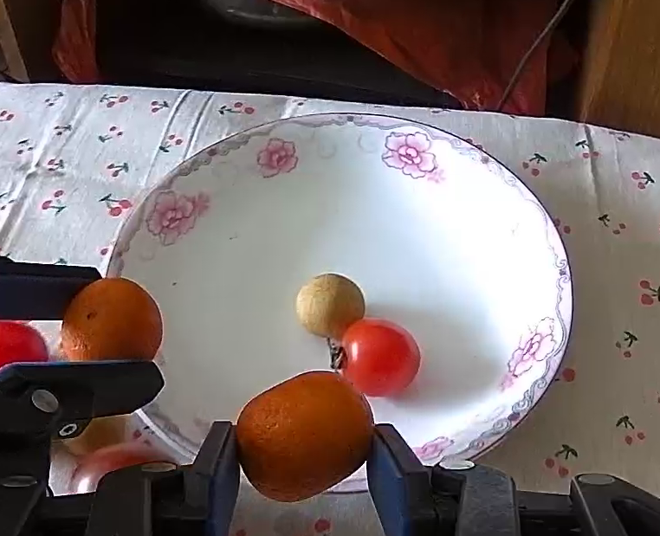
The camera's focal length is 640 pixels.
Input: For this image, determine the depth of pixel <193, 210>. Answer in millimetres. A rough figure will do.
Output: 277
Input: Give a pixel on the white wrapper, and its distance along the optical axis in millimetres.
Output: Not visible
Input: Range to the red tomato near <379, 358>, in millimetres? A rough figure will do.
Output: 217
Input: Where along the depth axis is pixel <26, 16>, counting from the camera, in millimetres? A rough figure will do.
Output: 406
